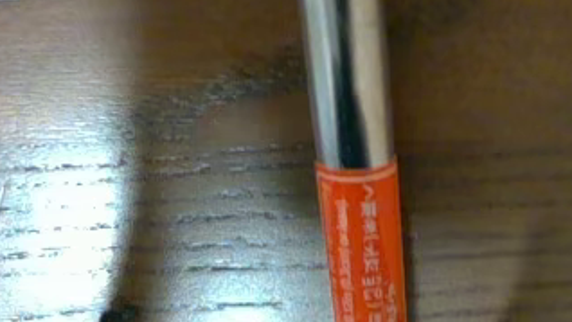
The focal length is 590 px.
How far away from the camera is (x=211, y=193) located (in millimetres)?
81

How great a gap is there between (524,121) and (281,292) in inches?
1.65

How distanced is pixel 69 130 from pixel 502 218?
0.198 feet

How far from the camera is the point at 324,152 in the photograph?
0.236 feet

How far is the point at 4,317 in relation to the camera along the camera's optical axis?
9.1cm

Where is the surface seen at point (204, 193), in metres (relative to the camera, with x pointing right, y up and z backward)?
(-0.011, -0.005, -0.081)

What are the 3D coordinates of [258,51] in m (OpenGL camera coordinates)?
(-0.003, 0.014, -0.073)

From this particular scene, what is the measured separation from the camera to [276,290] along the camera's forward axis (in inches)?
3.43

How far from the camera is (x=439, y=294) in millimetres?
86

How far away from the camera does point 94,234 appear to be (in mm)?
84

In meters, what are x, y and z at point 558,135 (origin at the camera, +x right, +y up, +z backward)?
(0.036, 0.003, -0.076)

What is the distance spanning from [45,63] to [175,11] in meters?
0.018

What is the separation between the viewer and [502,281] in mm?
85

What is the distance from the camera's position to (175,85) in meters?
0.075

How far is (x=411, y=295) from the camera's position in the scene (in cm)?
8.7

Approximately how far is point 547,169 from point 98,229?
63mm

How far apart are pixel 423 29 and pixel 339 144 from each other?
18 millimetres

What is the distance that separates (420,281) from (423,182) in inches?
0.64
